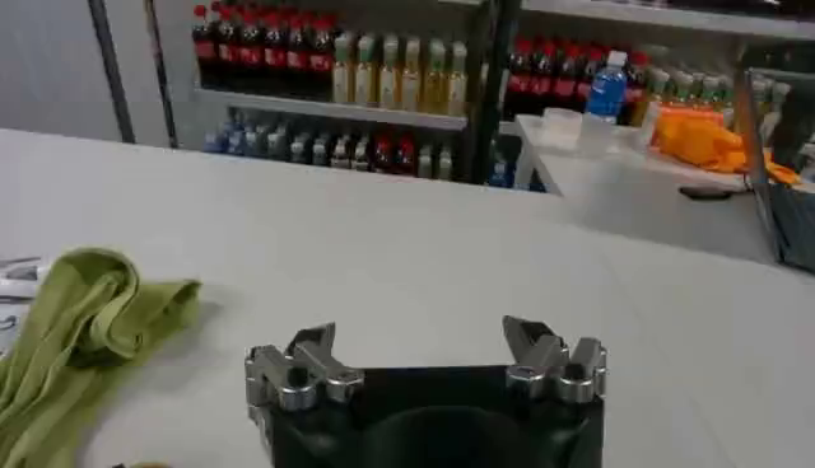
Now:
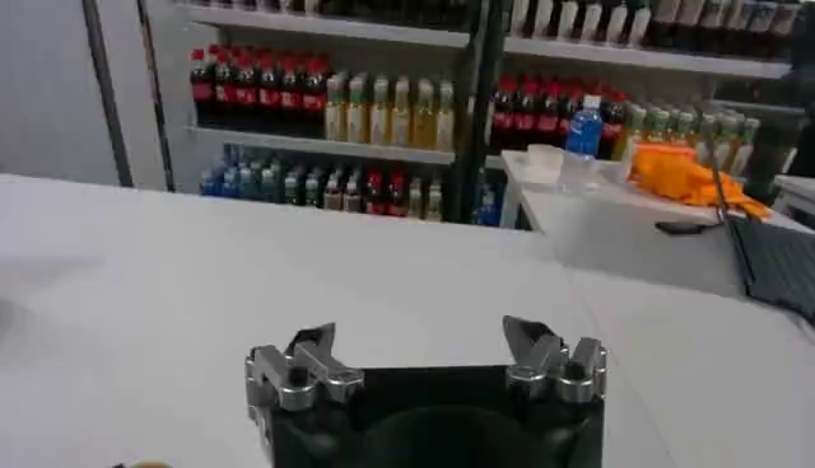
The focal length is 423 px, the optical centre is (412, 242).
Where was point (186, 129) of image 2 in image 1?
[189, 90]
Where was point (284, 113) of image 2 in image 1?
[290, 75]
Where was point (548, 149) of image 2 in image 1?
[566, 113]
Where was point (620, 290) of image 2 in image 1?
[645, 254]
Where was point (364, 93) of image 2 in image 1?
[373, 53]
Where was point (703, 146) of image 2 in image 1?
[730, 112]
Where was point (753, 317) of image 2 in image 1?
[787, 283]
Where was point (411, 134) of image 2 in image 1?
[422, 97]
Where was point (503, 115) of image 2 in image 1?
[518, 78]
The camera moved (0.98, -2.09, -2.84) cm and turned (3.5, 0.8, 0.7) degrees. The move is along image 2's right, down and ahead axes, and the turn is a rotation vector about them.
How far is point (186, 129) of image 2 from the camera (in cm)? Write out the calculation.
In image 1: (189, 90)
Lens distortion: small
With the camera's turn undone = (189, 90) rotated by (-3.5, -0.8, -0.7) degrees = (184, 120)
Shift in y = 120 - 129 = -9 px, too small to triangulate
Depth by eye: about 139.8 cm
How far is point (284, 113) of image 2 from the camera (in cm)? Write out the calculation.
In image 1: (290, 75)
Lens distortion: small
With the camera's turn undone = (290, 75) rotated by (-3.5, -0.8, -0.7) degrees = (284, 105)
Shift in y = 105 - 113 = -8 px, too small to triangulate
Depth by eye: about 137.1 cm
